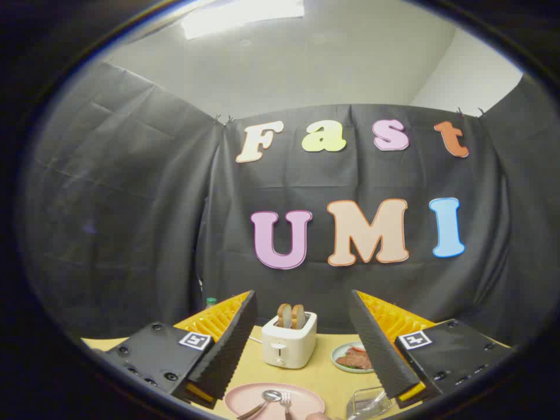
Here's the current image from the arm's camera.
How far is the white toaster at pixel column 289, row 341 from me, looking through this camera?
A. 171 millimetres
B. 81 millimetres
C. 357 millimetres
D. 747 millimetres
C

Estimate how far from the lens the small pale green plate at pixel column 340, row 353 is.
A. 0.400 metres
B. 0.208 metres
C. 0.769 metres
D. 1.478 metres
A

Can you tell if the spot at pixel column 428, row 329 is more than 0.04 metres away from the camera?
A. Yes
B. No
A

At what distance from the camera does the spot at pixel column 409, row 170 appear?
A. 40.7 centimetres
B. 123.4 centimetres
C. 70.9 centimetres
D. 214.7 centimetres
C

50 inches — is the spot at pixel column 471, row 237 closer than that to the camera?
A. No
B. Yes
B

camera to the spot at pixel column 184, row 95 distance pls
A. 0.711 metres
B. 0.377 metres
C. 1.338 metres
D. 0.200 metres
C

